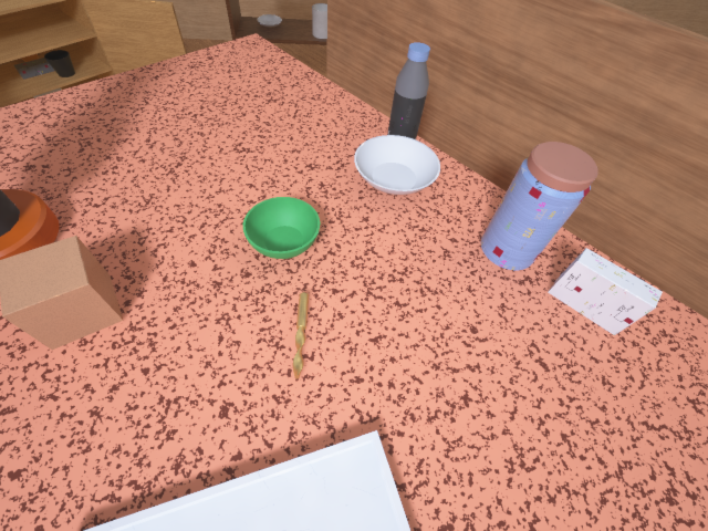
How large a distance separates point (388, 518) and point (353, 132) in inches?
22.15

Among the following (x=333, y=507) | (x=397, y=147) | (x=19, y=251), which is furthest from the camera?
(x=397, y=147)

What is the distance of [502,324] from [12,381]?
52.5 centimetres

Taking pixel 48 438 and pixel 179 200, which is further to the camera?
pixel 179 200

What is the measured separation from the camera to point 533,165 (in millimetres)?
383

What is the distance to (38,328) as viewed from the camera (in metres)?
0.353

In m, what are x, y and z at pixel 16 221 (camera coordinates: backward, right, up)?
(-0.433, -0.400, 0.052)

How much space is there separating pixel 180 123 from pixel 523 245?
578 millimetres

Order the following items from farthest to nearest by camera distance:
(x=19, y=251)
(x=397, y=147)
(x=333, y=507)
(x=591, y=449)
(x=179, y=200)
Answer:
(x=397, y=147) → (x=179, y=200) → (x=19, y=251) → (x=591, y=449) → (x=333, y=507)

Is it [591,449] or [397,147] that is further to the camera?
[397,147]

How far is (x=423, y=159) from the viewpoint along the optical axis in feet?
1.917

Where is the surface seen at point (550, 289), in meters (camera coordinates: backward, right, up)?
(-0.468, 0.251, -0.030)

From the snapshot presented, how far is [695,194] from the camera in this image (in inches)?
23.34

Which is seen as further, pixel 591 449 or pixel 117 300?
pixel 117 300

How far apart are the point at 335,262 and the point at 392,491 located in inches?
10.32

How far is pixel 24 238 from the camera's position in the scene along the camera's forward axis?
42.4 centimetres

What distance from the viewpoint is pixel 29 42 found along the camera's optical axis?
1423 millimetres

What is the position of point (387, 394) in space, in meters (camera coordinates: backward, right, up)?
(-0.381, 0.035, -0.134)

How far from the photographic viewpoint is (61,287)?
1.127ft

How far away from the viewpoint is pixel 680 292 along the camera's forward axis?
0.689 meters

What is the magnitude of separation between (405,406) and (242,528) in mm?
178

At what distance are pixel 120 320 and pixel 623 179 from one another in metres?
0.814

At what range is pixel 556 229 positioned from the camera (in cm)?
42.4
